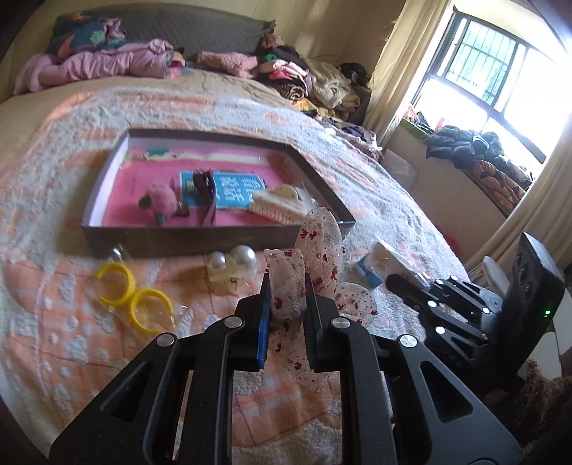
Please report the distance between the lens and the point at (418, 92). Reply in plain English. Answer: The point at (418, 92) is at a depth of 183.5 centimetres.
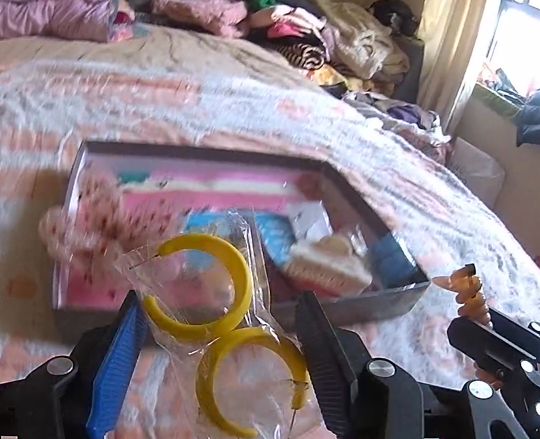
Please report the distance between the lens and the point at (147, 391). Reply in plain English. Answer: The point at (147, 391) is at a depth of 18.2 centimetres.
